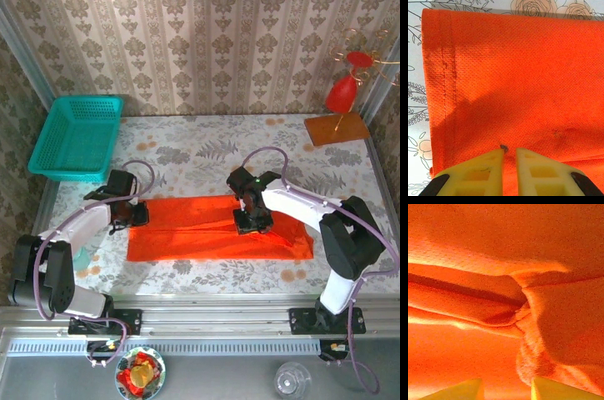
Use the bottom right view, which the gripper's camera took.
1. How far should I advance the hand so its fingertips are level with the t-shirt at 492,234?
32 millimetres.
